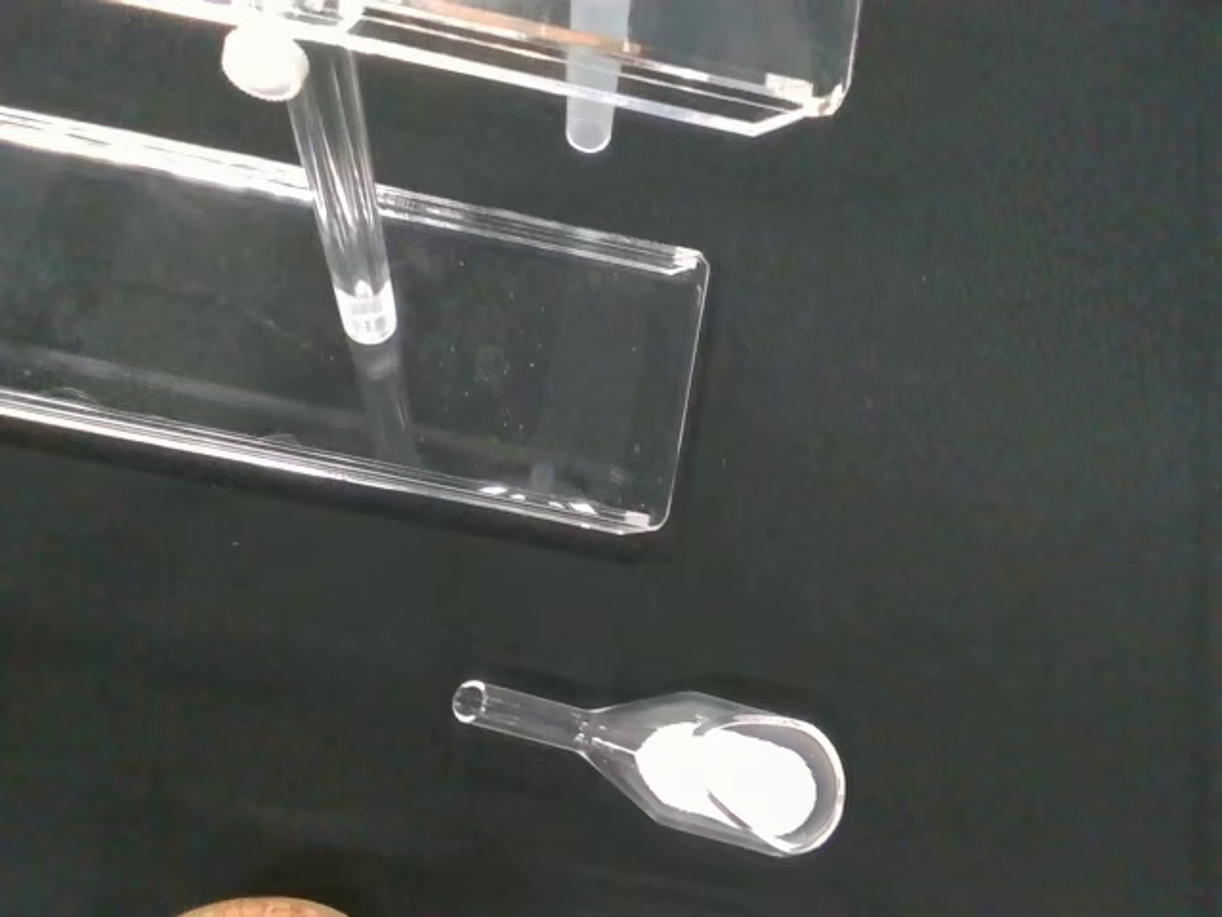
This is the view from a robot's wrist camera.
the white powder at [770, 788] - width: 2 cm
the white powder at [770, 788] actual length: 5 cm
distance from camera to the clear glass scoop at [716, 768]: 31 cm
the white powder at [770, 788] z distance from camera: 31 cm
